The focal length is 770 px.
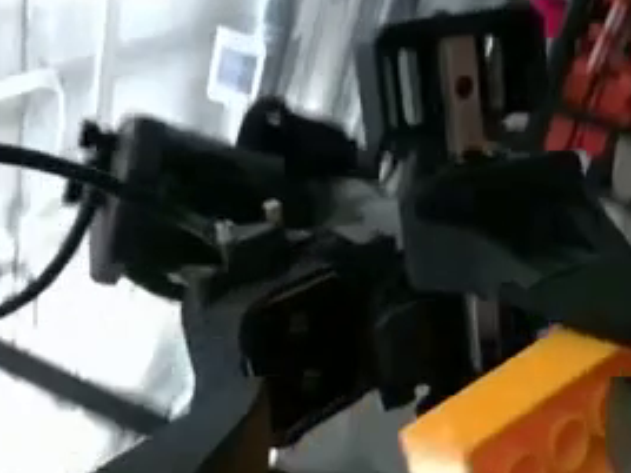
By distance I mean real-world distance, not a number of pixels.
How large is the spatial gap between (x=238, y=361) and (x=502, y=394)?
8.9 cm

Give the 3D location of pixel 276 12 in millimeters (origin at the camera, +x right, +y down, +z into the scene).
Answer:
(-203, -1208, 4209)

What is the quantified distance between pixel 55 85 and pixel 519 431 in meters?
3.30

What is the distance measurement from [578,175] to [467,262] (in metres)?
0.05

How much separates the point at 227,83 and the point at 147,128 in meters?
4.14

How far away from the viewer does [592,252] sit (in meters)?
0.19

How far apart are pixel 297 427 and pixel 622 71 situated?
209.6 cm

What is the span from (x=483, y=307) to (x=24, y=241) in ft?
10.76

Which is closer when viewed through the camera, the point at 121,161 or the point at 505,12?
the point at 505,12

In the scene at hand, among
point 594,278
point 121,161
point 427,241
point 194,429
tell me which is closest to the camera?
point 194,429

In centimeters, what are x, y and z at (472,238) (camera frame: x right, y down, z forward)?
(4.1, 0.1, 19.5)

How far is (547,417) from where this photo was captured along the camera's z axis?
152mm

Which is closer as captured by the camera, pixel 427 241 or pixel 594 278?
pixel 594 278

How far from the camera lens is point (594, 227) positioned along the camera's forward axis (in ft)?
0.65

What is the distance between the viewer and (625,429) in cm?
9.5

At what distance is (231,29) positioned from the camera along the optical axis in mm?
4264

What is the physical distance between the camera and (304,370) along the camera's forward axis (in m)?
0.23

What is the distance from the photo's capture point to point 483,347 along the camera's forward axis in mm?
233

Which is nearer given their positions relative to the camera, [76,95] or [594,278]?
[594,278]

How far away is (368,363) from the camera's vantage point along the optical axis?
0.811 ft

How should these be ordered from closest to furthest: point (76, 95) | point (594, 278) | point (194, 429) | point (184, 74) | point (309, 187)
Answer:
point (194, 429), point (594, 278), point (309, 187), point (76, 95), point (184, 74)

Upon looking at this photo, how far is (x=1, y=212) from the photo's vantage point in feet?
10.24

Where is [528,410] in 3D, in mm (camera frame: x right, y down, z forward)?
(43, 35, 150)
